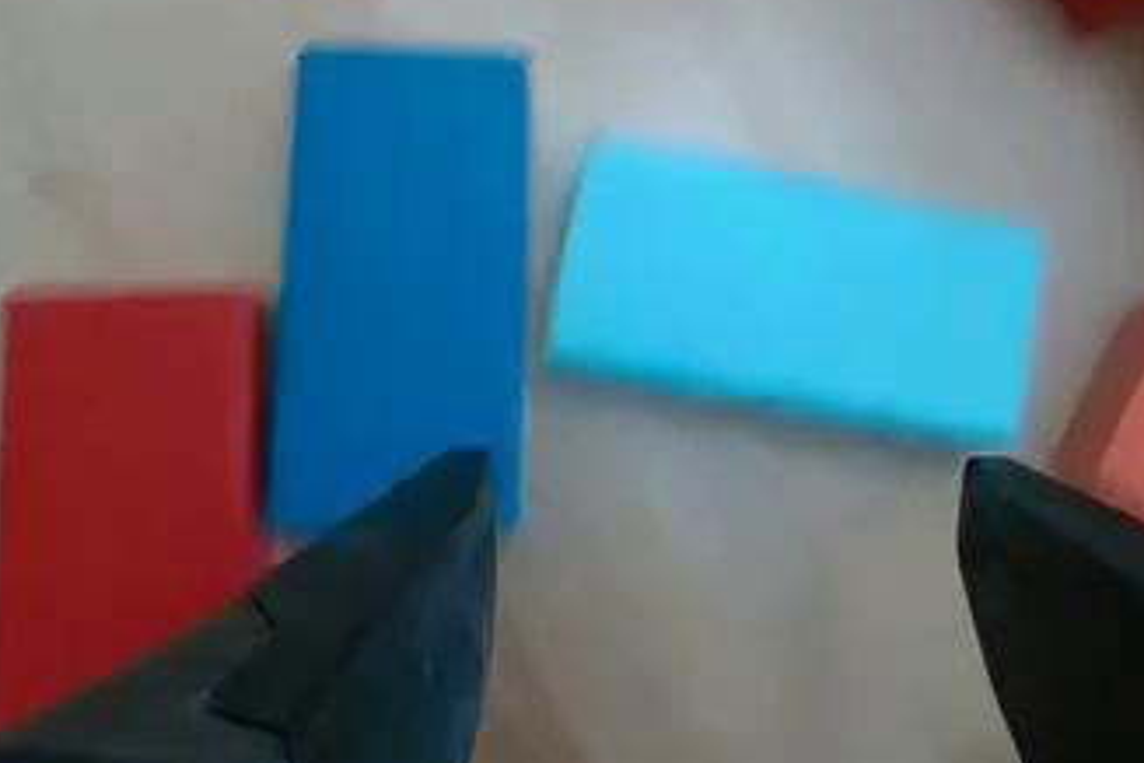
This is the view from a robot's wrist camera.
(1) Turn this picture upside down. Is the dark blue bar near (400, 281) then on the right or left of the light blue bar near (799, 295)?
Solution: right
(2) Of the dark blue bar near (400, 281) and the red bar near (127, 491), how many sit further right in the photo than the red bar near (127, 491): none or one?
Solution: one
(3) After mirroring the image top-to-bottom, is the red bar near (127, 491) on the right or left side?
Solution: left
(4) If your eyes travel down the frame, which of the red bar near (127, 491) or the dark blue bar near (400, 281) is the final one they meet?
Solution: the red bar
